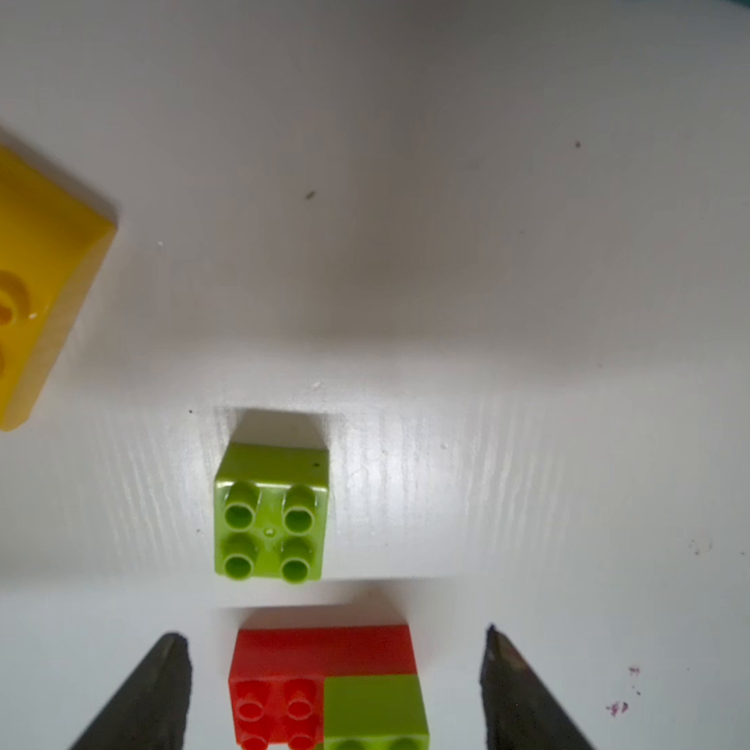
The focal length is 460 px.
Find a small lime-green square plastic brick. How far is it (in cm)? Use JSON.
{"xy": [272, 482], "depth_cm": 12.8}
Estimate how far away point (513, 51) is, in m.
0.113
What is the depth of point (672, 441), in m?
0.151
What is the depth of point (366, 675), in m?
0.156
